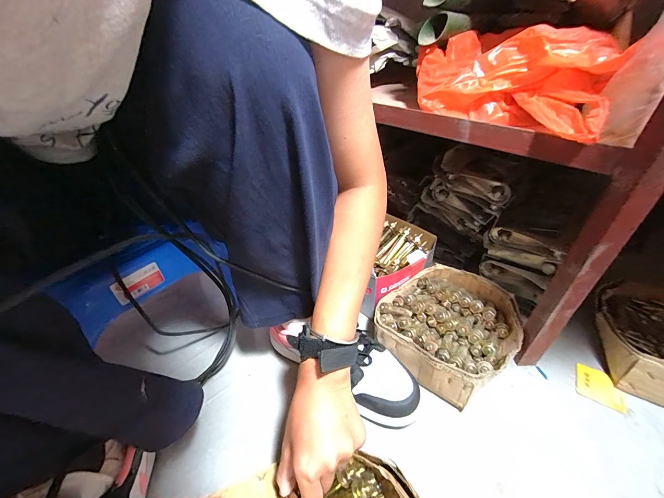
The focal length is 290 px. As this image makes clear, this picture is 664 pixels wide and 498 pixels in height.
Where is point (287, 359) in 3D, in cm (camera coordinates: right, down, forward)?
(-7.1, 17.8, 47.6)

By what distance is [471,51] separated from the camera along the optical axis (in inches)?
17.98

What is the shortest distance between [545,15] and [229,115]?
50.1 cm

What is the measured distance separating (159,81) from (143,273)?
0.31m

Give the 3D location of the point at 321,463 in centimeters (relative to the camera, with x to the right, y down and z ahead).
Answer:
(-0.9, 18.6, 25.5)

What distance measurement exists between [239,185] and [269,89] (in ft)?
0.22

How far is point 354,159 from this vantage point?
289 mm

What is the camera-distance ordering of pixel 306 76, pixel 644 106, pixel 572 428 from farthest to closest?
pixel 572 428, pixel 644 106, pixel 306 76

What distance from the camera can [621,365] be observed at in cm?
41.0

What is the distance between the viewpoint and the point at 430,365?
1.306 feet

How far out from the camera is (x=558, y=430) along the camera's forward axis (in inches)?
15.06

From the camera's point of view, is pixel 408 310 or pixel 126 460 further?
pixel 408 310

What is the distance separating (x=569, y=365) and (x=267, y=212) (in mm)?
516

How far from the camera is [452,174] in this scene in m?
0.48

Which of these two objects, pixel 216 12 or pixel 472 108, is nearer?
pixel 216 12

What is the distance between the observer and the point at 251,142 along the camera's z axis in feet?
0.63

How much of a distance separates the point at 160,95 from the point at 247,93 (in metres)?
0.06

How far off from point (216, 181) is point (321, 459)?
24.8 centimetres

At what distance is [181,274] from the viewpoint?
43.5cm

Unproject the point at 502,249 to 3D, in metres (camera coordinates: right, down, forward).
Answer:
(0.303, 0.001, 0.522)

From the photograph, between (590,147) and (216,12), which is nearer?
(216,12)

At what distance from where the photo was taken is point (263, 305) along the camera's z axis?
358 millimetres

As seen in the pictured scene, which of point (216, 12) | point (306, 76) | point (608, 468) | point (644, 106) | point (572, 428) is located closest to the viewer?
point (216, 12)
